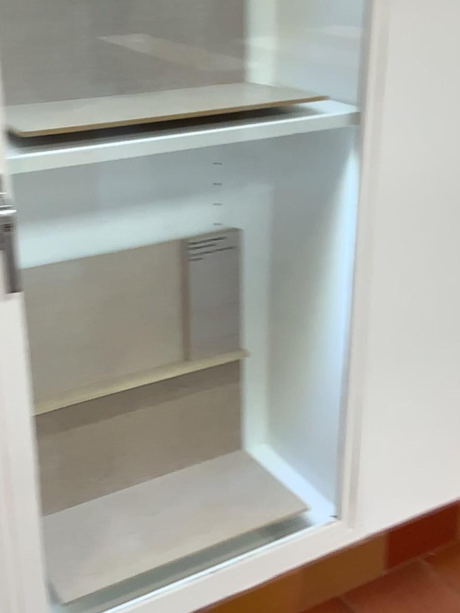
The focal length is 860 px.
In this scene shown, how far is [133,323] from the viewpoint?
78.4 inches

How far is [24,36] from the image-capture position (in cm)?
161

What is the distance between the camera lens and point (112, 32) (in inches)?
66.7

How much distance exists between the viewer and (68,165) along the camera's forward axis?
1.47 meters

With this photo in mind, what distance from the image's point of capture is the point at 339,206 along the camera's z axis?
1.81m

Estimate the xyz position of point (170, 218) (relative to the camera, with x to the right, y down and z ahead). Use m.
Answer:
(-0.14, -0.20, 1.96)

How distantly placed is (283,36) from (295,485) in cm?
105

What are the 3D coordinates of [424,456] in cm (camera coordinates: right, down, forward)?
(48, 37, 217)

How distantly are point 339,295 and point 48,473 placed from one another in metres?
0.77

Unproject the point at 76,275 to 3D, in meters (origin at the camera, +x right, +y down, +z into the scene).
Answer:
(-0.34, -0.07, 1.87)

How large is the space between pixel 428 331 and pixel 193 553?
728 mm

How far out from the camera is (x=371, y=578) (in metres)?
2.13

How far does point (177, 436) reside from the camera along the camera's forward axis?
84.9 inches

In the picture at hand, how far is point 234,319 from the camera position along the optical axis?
2.16 meters

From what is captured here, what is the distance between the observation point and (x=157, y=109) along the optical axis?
5.22 ft

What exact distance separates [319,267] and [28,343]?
0.69m
